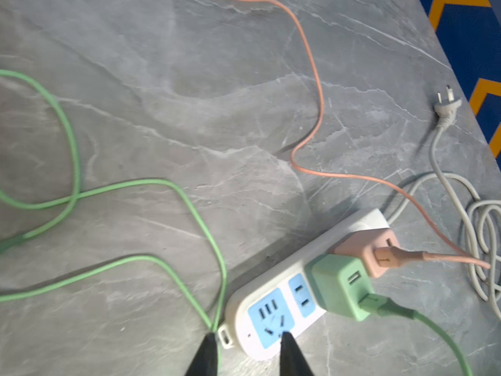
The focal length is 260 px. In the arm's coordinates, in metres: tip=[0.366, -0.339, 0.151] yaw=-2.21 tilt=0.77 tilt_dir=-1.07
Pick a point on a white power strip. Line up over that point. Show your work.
White power strip: at (272, 306)
Going straight down, the gripper lands at: (193, 300)
Error right in the picture ≈ 0.062 m
Error up in the picture ≈ -0.005 m
Picture right, in the arm's axes = (cos(yaw), sin(yaw)) = (cos(-2.21), sin(-2.21)) = (-0.597, -0.803)
Picture up, in the arm's axes = (-sin(yaw), cos(yaw)) = (0.803, -0.597)
Move = error right · picture right + error up · picture up = 0.062 · (-0.597, -0.803) + (-0.005) · (0.803, -0.597) = (-0.041, -0.047) m
New position = tip + move = (0.366, -0.339) + (-0.041, -0.047) = (0.325, -0.386) m
Distance to move = √((-0.041)² + (-0.047)²) = 0.062 m
Already lined up (within 0.02 m)? 0.062 ≥ 0.02, so no
